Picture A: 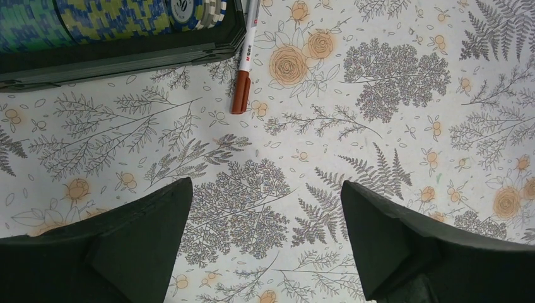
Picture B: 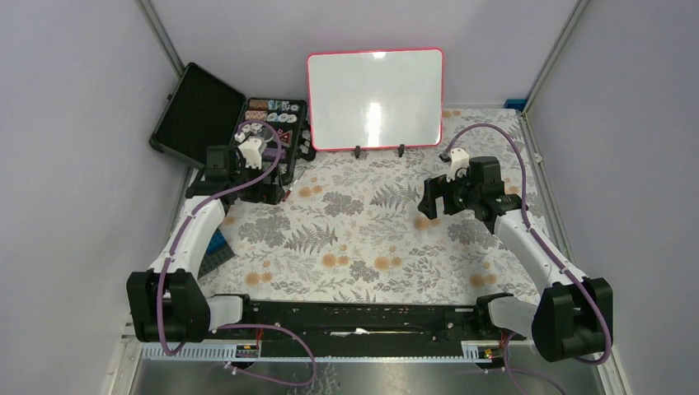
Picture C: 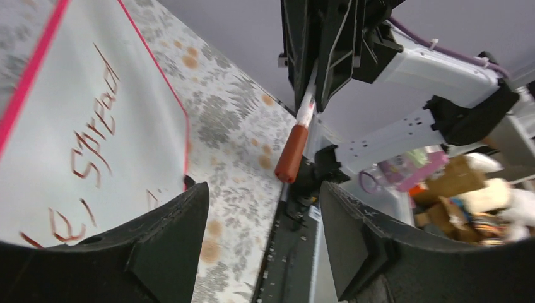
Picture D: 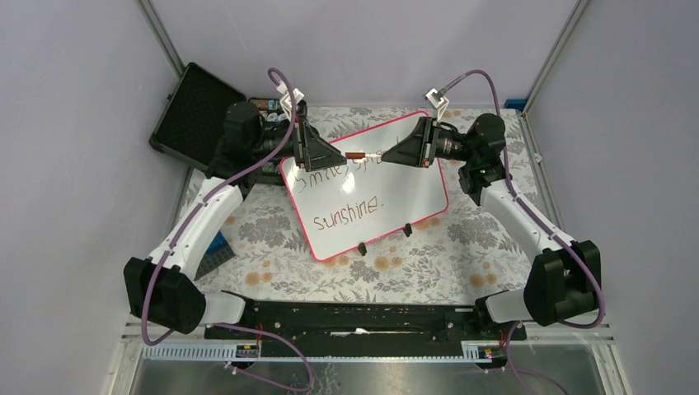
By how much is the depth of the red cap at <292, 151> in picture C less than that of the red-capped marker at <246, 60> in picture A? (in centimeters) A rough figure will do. 10 cm
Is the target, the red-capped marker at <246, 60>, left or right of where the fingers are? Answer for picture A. left
